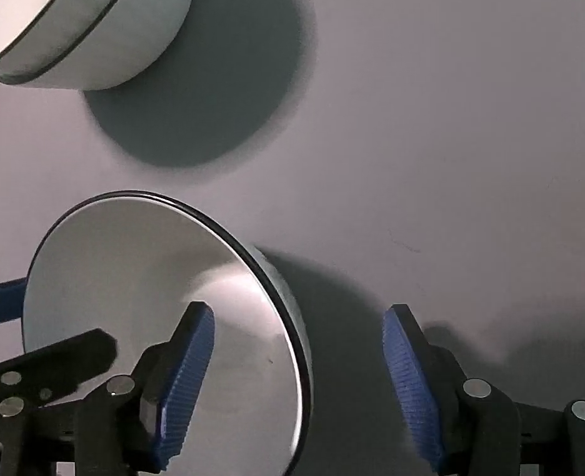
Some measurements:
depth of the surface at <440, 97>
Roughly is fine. 13 centimetres.
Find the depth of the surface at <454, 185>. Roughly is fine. 13 centimetres.
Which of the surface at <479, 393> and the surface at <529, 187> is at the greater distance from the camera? The surface at <529, 187>.
